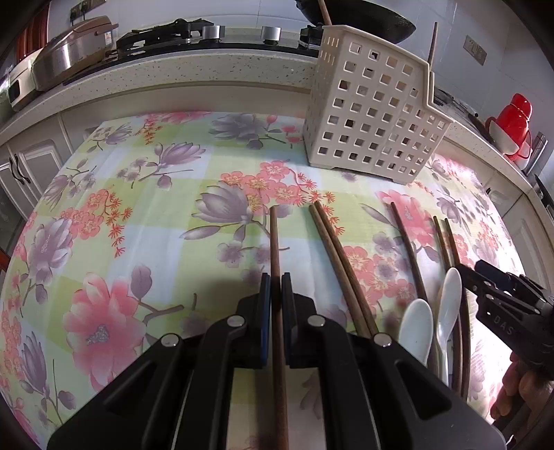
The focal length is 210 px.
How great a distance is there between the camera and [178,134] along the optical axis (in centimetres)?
22.9

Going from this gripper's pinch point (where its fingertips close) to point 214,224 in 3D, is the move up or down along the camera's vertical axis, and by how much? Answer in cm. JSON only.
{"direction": "up", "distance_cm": 3.7}

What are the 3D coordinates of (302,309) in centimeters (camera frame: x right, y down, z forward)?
(1.1, 3.5, 8.7)

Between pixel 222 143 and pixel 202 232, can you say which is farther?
pixel 222 143

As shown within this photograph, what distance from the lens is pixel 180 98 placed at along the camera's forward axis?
0.822 ft

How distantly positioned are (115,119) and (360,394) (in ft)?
1.42

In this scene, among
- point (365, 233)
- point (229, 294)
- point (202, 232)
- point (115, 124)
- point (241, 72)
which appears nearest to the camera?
point (229, 294)

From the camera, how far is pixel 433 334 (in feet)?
0.38

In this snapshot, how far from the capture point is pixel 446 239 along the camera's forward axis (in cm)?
18.8

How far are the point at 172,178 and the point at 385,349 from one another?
0.21 meters

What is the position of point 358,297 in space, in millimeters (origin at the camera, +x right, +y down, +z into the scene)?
(57, 48, 135)

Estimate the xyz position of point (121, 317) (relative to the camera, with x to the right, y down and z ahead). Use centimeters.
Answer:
(-10.2, 5.9, 10.4)

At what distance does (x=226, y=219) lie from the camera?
16.3cm

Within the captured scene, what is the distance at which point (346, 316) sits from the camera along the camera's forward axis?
0.423ft

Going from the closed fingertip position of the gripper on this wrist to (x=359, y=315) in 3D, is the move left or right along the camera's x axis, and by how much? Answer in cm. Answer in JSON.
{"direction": "right", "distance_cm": 5.6}

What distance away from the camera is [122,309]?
107 mm

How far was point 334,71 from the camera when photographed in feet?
0.44

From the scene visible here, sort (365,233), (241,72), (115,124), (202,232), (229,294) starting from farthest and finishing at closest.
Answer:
1. (115,124)
2. (241,72)
3. (365,233)
4. (202,232)
5. (229,294)

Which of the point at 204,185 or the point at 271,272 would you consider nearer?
the point at 271,272

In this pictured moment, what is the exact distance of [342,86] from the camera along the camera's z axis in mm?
145

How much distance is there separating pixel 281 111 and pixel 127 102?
0.25 m

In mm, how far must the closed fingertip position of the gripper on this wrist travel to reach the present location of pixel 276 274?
6

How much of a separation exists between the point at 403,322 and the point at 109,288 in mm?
203

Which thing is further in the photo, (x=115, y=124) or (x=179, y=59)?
(x=115, y=124)

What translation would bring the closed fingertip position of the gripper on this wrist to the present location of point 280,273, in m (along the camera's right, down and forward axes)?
(0.003, -0.006, 0.001)

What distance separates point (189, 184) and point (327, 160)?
139mm

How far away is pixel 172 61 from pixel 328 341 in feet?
1.04
